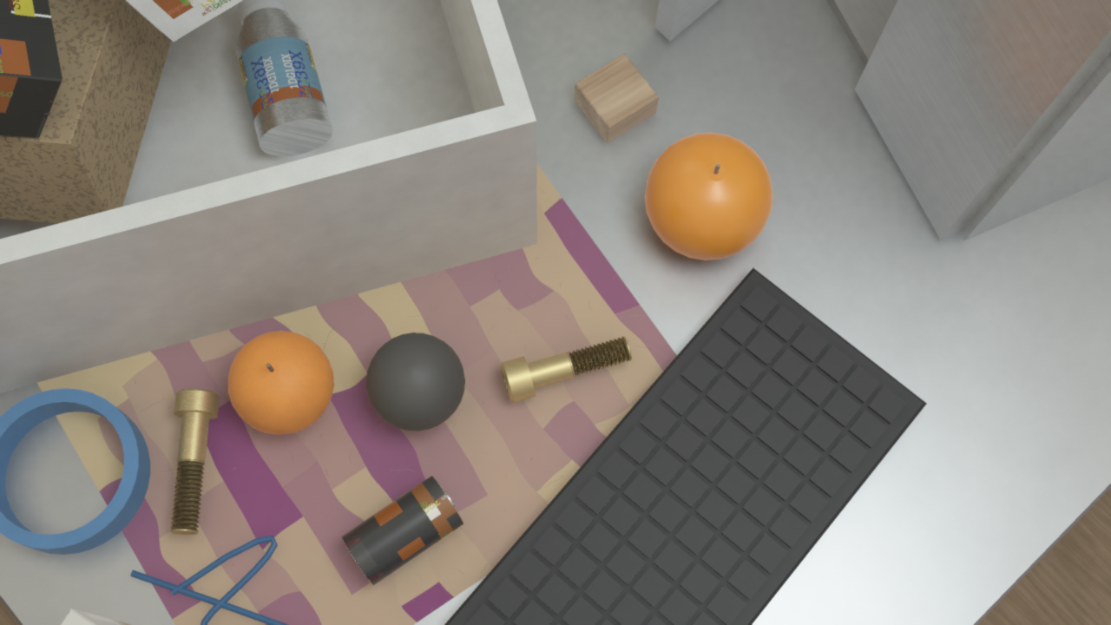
Operator: From this vantage point, how far off is the block at column 615, row 98? Report lengths in cm. Return JSON.
Robot: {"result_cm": 81.1}
Operator: Give me the depth of the bottle at column 280, row 80. Report lengths in cm. Return JSON.
Robot: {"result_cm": 78.4}
Operator: How far away from the viewer does the point at column 369, row 118 sit? Report lengths in cm. Return JSON.
Robot: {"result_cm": 82.7}
